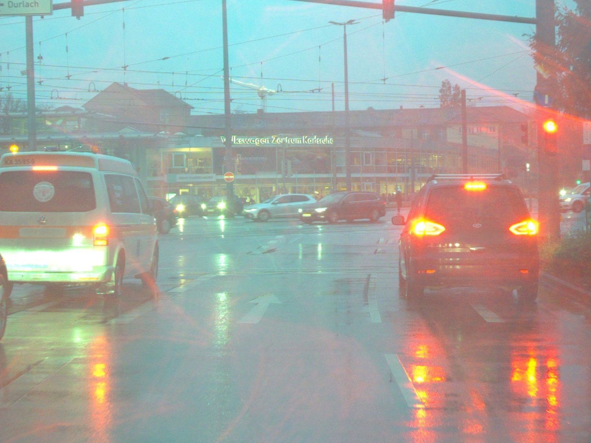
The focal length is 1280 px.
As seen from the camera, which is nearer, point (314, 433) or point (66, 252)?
point (314, 433)

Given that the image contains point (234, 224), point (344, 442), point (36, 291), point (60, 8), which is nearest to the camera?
point (344, 442)

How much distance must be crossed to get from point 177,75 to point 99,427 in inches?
494

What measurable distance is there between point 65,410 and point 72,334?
1049 millimetres

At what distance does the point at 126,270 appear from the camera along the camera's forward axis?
17689 mm

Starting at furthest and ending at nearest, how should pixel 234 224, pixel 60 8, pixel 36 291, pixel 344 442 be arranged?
pixel 234 224
pixel 60 8
pixel 36 291
pixel 344 442

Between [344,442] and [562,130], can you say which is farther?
[562,130]

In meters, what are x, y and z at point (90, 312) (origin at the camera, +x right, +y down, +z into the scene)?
(-2.82, 1.24, 17.63)

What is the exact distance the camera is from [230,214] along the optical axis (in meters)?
76.8

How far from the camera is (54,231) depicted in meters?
17.6

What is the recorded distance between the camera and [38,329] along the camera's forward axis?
692 inches

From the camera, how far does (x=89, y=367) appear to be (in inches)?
689

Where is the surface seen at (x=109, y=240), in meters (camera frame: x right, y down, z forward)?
(-2.56, 0.26, 17.67)

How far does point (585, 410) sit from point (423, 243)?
12.7 meters

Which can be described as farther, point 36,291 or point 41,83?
point 41,83

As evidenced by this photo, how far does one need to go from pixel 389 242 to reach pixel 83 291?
167 inches

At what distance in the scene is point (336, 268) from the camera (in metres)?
17.5

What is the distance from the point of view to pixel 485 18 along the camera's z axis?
28685 mm

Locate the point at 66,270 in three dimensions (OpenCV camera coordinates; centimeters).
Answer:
(-316, 67, 1763)

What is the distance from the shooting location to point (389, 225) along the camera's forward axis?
17.5 m

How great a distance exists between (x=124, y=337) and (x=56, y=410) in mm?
1354

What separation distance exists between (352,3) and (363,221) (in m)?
12.1

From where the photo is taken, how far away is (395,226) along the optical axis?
57.3 feet
